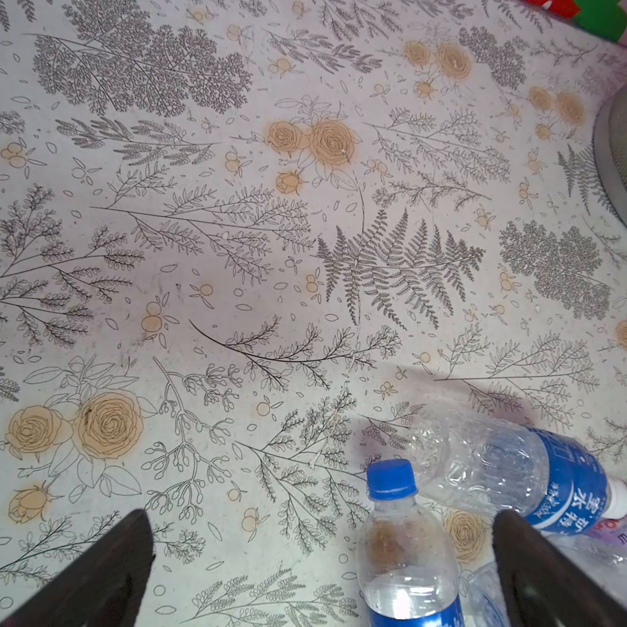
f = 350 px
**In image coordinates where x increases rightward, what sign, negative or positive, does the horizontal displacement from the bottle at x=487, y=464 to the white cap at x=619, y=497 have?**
Positive.

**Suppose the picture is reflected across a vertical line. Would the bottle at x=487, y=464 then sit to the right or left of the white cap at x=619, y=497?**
Right.

